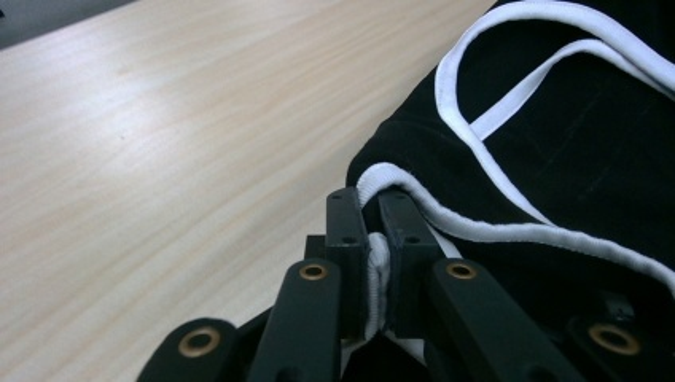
Question: what depth is point (258, 183) at
Measure in millimetres.
Answer: 192 mm

Question: Now determine: point (319, 269) or point (567, 269), which is farther from the camera?
Answer: Point (567, 269)

Question: Which one is deeper in the image, point (640, 187) or point (180, 77)?
Answer: Point (180, 77)

